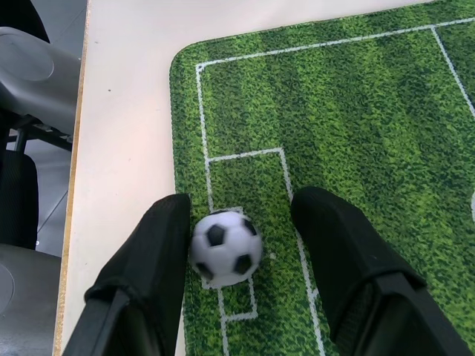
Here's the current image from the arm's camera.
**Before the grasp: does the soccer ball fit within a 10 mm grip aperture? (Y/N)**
N.

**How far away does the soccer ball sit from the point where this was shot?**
The depth is 87 mm.

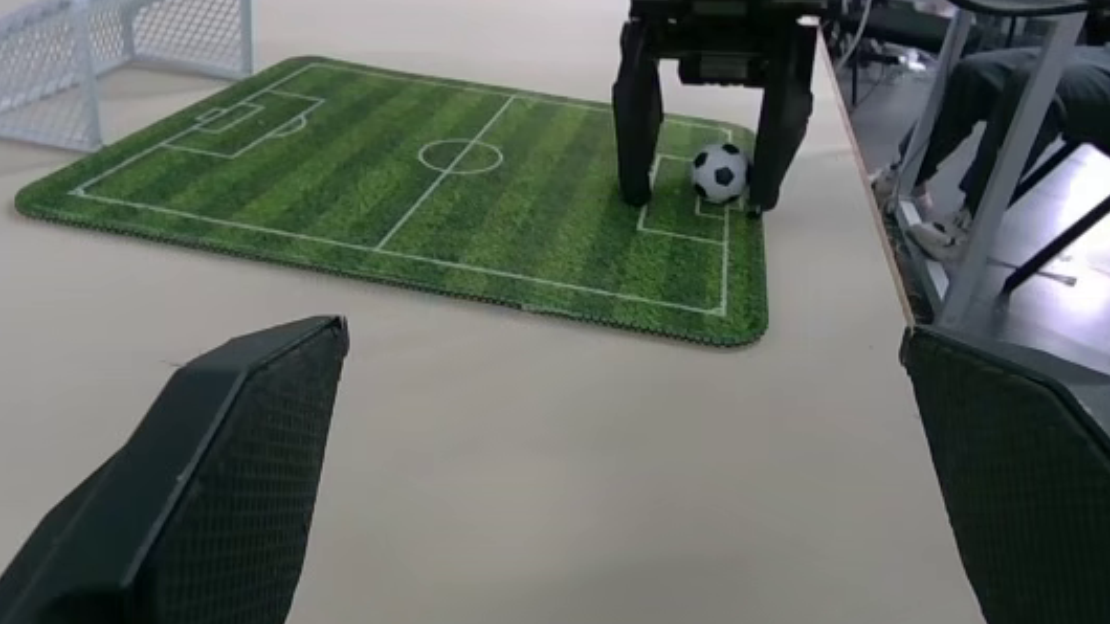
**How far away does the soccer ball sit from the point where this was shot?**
The depth is 302 mm.

